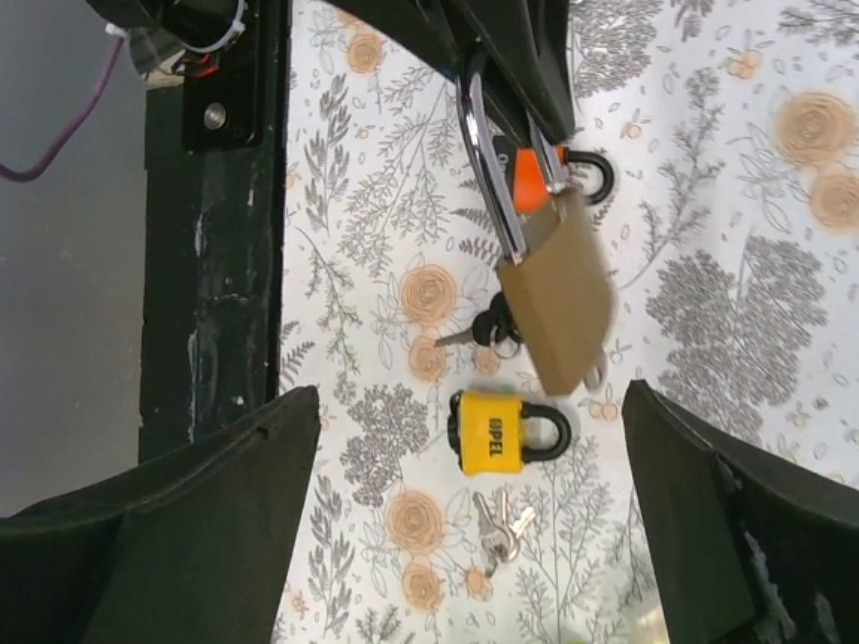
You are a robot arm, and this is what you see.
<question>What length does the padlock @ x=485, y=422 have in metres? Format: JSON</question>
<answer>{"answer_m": 0.07}</answer>
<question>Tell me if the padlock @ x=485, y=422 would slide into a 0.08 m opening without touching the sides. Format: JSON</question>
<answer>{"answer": true}</answer>
